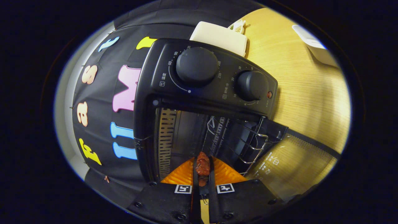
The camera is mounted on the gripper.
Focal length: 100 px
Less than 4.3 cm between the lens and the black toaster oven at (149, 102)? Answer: No
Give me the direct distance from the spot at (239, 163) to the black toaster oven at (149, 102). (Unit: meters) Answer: 0.16 m or so.
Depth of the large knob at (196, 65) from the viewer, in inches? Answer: 3 in from the camera.
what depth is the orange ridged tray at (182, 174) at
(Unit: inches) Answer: The depth is 3 in.
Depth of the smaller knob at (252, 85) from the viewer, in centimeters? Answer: Its depth is about 8 cm.
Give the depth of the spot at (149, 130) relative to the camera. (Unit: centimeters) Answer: Depth: 9 cm.
